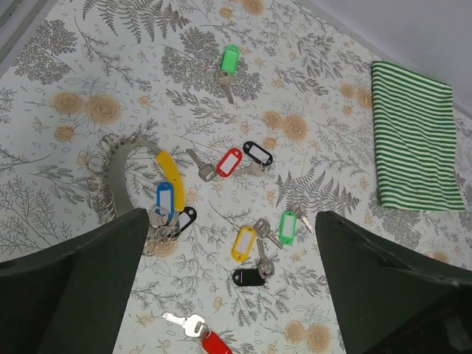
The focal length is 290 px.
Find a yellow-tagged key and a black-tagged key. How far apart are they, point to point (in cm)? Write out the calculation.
Yellow-tagged key: at (241, 248), depth ~ 38.7 cm
Black-tagged key: at (243, 276), depth ~ 38.1 cm
Difference in the image plane ~ 3.6 cm
Depth difference = 38.7 - 38.1 = 0.6 cm
Straight-line distance = sqrt(difference in the image plane**2 + depth difference**2) = sqrt(3.6**2 + 0.6**2) = 3.6 cm
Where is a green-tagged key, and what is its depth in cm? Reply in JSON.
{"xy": [231, 51], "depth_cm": 43.2}
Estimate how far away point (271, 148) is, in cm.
43.5
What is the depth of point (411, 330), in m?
0.071
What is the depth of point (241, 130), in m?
0.422
